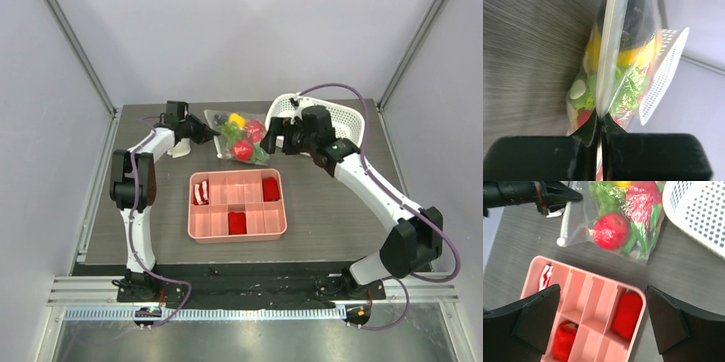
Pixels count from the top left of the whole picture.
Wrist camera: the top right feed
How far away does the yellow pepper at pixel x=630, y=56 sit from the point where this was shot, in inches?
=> 6.5 inches, roughly.
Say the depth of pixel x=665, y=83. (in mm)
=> It's roughly 617 millimetres from the lens.
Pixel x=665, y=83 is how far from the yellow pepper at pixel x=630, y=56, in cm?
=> roughly 50.5 centimetres
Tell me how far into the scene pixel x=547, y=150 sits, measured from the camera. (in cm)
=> Estimated at 3.2 centimetres.
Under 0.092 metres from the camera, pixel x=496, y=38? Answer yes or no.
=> no
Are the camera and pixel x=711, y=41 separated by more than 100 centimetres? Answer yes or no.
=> no
